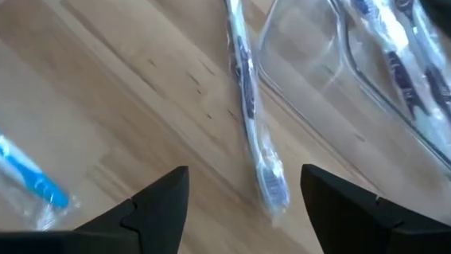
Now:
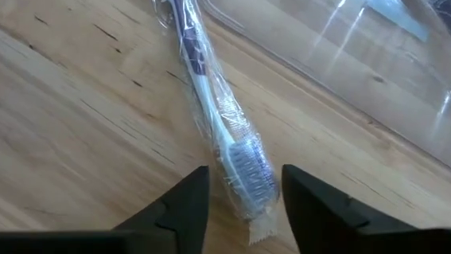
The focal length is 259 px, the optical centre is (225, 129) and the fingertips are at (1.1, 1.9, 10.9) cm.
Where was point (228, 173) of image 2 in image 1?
[261, 186]
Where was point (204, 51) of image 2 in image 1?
[256, 104]
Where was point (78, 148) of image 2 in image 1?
[166, 153]
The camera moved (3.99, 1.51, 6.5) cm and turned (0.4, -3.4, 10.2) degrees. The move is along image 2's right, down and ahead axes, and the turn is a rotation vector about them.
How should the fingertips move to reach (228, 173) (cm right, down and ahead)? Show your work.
Match in image 1: (261, 186)
Lens distortion: small
With the camera's turn undone = (261, 186) rotated by (-0.4, 3.4, -10.2) degrees = (287, 180)
Disparity in x = 287 − 228 = 59 px
Pixels from centre = 287 − 225 = 62 px
Depth = (focal length × move right − pixels from centre × move ahead) / disparity = (259 × 3.99 − 62 × 6.5) / 59 = (1033.41 − 403) / 59 = 630.41 / 59 = 10.7 cm
Right of the camera = (x − centre x) × depth / focal length = (228 − 225) × 10.7 / 259 = 0.1 cm
Down from the camera = (y − centre y) × depth / focal length = (173 − 129) × 10.7 / 259 = 1.8 cm
From the fingertips = (right, down, depth) − fingertips = (0.1, 1.8, 10.7) − (1.1, 1.9, 10.9) = (-1.0, -0.1, -0.2) cm
Between the fingers? yes
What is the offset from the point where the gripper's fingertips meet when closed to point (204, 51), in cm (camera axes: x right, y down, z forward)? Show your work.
Match in image 1: (256, 104)
Lens distortion: small
With the camera's turn undone = (256, 104) rotated by (-0.4, 3.4, -10.2) degrees = (267, 99)
Disparity in x = 267 − 204 = 63 px
Pixels from centre = 267 − 225 = 42 px
Depth = (focal length × move right − pixels from centre × move ahead) / disparity = (259 × 3.99 − 42 × 6.5) / 63 = (1033.41 − 273) / 63 = 760.41 / 63 = 12.1 cm
Right of the camera = (x − centre x) × depth / focal length = (204 − 225) × 12.1 / 259 = -1.0 cm
Down from the camera = (y − centre y) × depth / focal length = (51 − 129) × 12.1 / 259 = -3.6 cm
From the fingertips = (right, down, depth) − fingertips = (-1.0, -3.6, 12.1) − (1.1, 1.9, 10.9) = (-2.1, -5.5, 1.2) cm
Between the fingers? no
